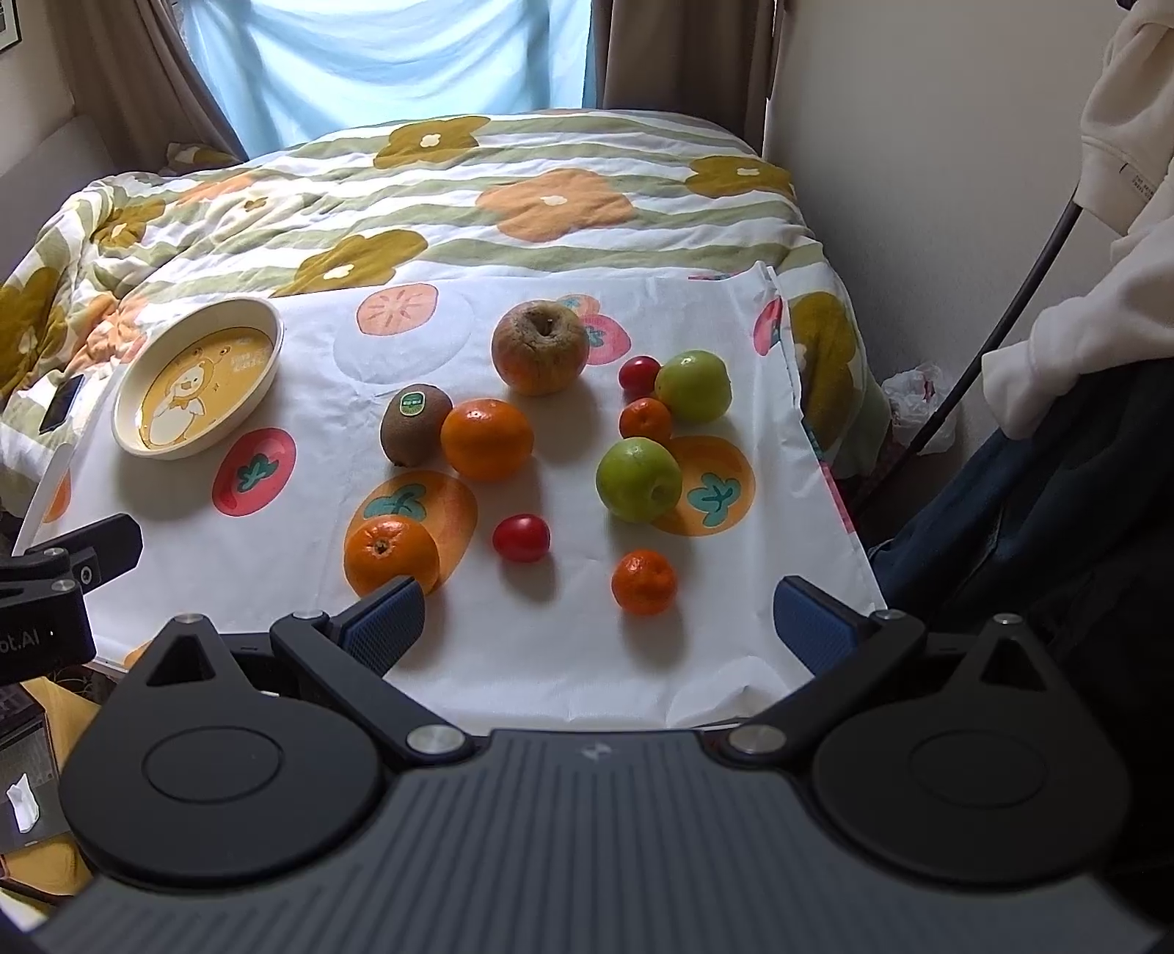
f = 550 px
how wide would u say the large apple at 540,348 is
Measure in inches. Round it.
3 in.

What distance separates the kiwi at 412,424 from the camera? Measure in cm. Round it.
36 cm.

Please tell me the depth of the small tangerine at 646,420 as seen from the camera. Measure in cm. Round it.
37 cm.

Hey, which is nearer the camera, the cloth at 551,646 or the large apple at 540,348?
The cloth.

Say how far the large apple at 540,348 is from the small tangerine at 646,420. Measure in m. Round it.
0.09 m.

